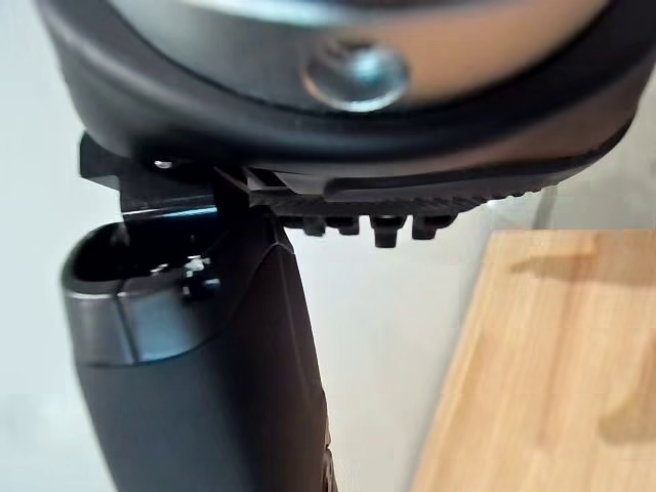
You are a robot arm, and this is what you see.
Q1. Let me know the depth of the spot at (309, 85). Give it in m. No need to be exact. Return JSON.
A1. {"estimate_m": 0.05}

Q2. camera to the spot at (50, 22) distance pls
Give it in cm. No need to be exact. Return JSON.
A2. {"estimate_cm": 4}

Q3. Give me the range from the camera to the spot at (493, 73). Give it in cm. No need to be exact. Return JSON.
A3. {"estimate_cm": 5}

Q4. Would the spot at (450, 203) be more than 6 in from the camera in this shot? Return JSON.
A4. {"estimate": false}

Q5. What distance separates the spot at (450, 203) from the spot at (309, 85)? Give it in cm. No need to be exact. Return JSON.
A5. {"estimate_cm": 5}

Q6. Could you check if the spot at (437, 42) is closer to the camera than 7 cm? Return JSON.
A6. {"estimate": true}

